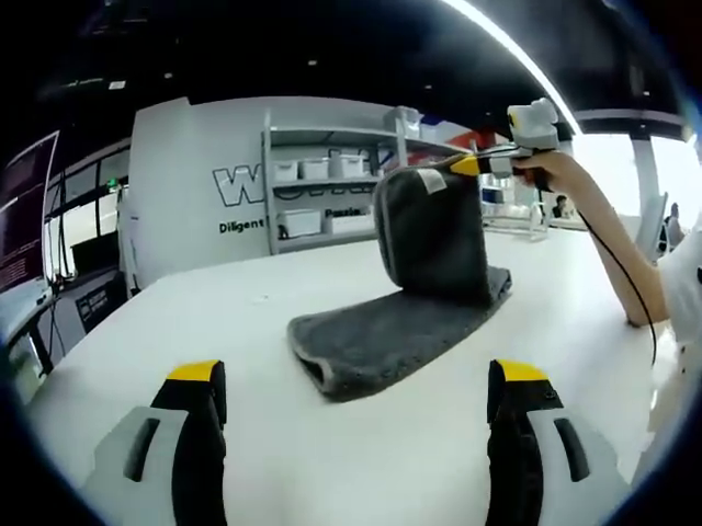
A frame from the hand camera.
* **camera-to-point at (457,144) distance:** 12.4 ft
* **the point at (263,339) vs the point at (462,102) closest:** the point at (263,339)
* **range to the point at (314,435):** 0.5 ft
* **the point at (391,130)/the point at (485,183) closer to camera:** the point at (391,130)
